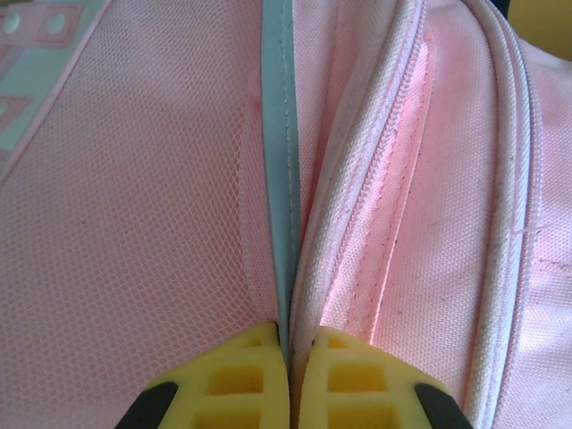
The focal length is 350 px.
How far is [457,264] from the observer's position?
0.361 feet

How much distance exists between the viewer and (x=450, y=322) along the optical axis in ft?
0.345

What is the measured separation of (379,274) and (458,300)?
2.5 cm

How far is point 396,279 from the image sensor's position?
0.111 m

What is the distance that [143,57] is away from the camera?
0.516ft

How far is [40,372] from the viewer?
11.6 centimetres

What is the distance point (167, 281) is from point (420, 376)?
89mm

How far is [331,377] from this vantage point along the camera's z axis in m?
0.071

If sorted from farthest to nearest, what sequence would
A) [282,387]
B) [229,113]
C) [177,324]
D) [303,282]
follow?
[229,113], [177,324], [303,282], [282,387]

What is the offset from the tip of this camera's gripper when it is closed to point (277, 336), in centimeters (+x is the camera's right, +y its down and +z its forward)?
(-0.3, -0.6, -1.0)

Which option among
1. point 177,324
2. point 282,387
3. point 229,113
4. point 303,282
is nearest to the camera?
point 282,387

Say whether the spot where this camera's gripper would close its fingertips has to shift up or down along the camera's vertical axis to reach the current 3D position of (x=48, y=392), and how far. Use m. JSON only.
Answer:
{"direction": "down", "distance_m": 0.024}

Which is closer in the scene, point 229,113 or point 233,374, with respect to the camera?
point 233,374

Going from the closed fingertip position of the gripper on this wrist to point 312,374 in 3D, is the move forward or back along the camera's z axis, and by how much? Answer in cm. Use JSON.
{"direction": "back", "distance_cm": 2.7}

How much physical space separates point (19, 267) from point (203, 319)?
0.073 metres

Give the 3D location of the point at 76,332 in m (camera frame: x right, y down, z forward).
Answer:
(-0.071, 0.039, 0.120)

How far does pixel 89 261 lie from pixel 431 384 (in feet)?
0.387

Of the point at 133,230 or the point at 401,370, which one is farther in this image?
the point at 133,230

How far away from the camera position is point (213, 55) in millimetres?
155

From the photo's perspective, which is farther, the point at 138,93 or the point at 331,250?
the point at 138,93

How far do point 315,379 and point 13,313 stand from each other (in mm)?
116

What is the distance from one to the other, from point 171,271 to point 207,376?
0.065 metres

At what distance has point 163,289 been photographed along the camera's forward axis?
0.406 ft

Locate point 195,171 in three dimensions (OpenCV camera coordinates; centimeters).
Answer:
(-3.4, -1.8, 13.7)

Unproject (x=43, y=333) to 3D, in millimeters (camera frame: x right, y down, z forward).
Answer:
(-82, 40, 120)

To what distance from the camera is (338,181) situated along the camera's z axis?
0.091 meters

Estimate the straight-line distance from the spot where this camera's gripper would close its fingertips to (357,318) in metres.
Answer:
0.023
